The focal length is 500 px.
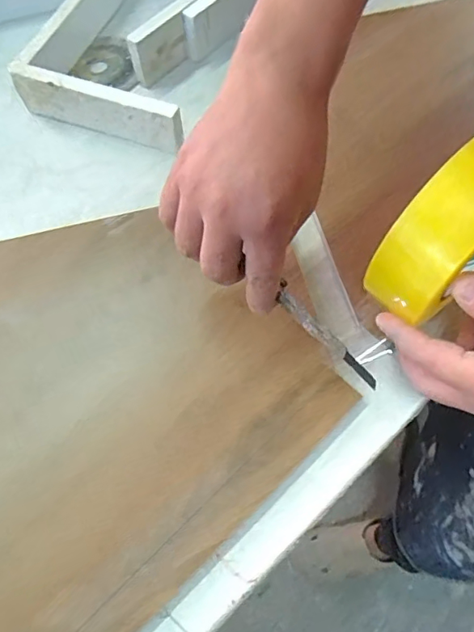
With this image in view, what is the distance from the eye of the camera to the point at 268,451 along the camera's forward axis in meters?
0.344

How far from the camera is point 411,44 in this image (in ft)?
1.705

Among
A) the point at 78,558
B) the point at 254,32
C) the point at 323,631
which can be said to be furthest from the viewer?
the point at 323,631

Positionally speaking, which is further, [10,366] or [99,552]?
[10,366]

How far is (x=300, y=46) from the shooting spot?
0.910ft

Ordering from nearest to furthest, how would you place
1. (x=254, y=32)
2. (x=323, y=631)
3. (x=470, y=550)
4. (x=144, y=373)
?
(x=254, y=32) < (x=144, y=373) < (x=470, y=550) < (x=323, y=631)

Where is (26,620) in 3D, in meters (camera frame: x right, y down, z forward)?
(-0.128, 0.185, 0.306)

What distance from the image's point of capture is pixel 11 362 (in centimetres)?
37.9

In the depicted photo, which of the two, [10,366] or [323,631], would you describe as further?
[323,631]

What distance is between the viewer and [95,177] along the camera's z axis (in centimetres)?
46.7

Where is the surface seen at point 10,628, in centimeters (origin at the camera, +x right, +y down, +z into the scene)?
(-13.7, 18.9, 30.5)

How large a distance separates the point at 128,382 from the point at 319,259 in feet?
0.606

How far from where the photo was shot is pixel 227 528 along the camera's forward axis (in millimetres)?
321

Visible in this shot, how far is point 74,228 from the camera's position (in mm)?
434

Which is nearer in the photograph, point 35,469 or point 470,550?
point 35,469

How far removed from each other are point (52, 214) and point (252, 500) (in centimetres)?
29.8

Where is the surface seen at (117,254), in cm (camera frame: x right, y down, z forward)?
(-10.0, -5.2, 42.2)

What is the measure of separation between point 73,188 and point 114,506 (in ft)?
0.933

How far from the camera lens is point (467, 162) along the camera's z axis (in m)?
0.276

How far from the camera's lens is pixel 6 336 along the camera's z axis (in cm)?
38.7

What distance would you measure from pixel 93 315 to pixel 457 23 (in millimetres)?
481

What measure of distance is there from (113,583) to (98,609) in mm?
16

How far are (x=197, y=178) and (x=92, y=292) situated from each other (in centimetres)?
16.1
